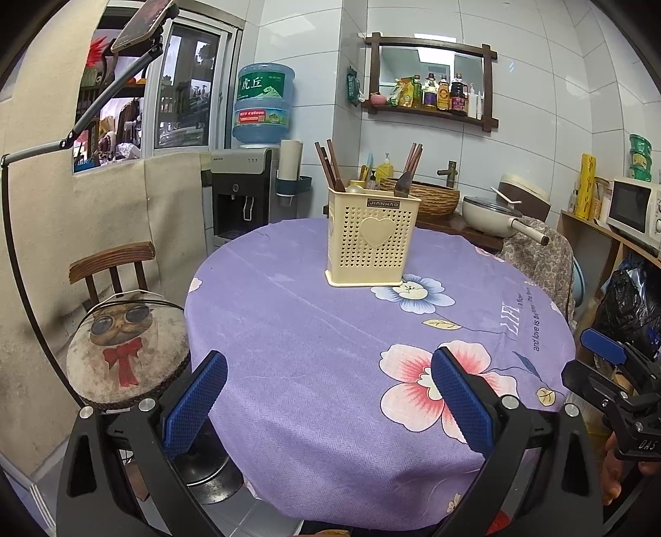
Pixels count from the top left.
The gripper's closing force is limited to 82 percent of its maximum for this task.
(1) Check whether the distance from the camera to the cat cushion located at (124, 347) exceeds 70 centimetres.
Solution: no
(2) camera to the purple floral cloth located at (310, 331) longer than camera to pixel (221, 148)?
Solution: no
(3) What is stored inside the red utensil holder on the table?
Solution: The holder is cream, not red; it contains chopsticks and other utensils.
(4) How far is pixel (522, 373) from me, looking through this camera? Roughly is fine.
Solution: ~23 centimetres
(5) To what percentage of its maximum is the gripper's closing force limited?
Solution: 82 percent
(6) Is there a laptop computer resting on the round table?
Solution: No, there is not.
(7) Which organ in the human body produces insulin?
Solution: The pancreas
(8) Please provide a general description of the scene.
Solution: The photo shows a domestic dining area with a round table covered by a purple floral cloth, on which a cream holder of utensils stands. Behind it are a water dispenser, a counter with a pan, and a mirrored wall shelf holding bottles against white tiles. Black gripper arms with blue pads appear in the foreground, and a wooden chair with a decorated cushion stands to the left.
